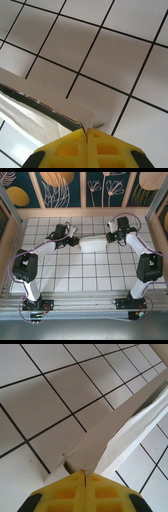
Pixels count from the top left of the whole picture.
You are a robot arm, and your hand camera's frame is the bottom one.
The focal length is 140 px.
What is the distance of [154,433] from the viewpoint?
0.357 m

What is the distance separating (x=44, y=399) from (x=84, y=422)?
0.282 ft

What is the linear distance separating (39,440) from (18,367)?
0.146 m

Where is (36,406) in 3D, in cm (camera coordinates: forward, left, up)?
(24.1, 8.4, 3.7)

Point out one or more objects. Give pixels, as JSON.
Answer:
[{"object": "paper box", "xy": [117, 431]}]

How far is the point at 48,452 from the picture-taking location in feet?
0.723

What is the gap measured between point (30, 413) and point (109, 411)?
17.0cm

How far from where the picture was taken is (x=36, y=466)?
205 millimetres

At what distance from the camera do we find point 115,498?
0.062 meters

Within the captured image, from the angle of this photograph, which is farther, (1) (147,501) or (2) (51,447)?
(1) (147,501)

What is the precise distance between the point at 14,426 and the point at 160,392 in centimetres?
20.7

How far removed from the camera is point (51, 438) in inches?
9.13

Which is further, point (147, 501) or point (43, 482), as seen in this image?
point (147, 501)

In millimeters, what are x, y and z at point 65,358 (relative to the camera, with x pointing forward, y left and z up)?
(316, 43, 159)

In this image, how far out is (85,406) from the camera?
290mm

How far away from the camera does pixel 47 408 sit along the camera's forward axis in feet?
0.814

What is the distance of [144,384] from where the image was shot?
423 millimetres

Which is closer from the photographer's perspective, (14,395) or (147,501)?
(14,395)
